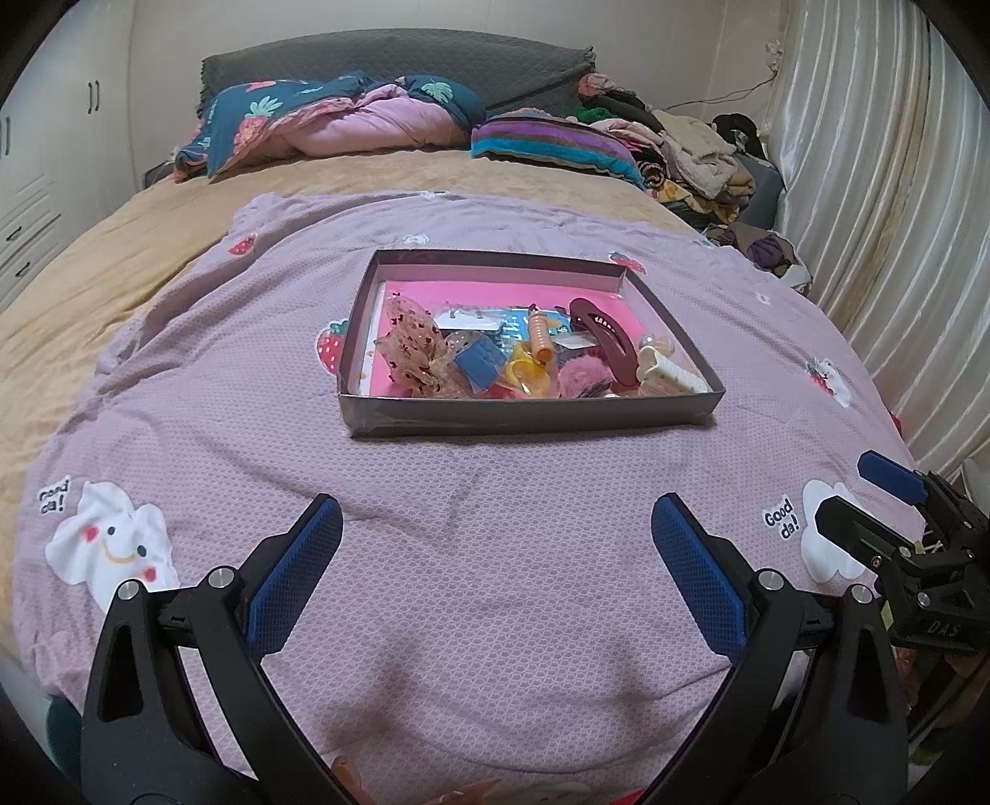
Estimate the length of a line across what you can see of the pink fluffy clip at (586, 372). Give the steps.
Physical span ~ 4.0 cm
Edge pixels: (557, 385), (605, 365)
Apparent span = sqrt((605 - 557)**2 + (385 - 365)**2) = 52 px
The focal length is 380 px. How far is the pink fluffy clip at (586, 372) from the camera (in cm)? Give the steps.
Distance from the camera = focal length * physical span / apparent span = 380 * 4.0 / 52 = 29.2 cm
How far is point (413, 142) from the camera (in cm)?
108.7
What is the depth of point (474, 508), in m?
0.22
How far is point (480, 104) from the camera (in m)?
1.08
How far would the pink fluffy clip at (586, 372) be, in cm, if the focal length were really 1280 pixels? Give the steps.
Distance from the camera = focal length * physical span / apparent span = 1280 * 4.0 / 52 = 98.5 cm
